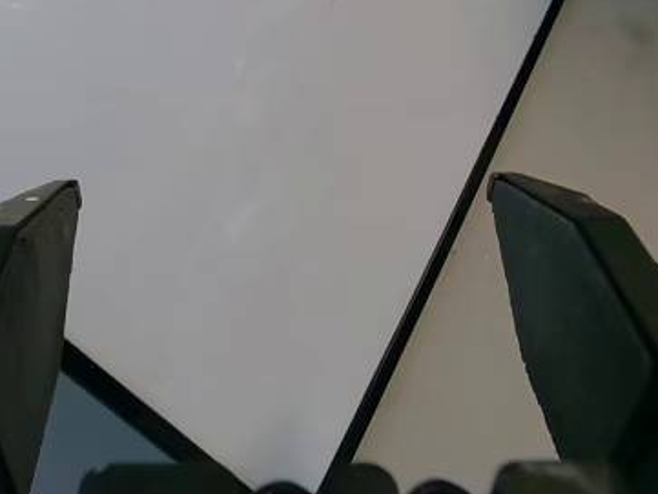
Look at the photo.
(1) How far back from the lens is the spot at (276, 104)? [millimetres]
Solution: 113 millimetres
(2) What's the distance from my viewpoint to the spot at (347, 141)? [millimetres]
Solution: 121 millimetres
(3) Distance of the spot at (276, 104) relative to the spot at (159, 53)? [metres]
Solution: 0.021 metres
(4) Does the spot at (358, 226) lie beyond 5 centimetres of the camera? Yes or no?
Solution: Yes
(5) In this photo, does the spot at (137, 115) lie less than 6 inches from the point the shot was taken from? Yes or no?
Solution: Yes
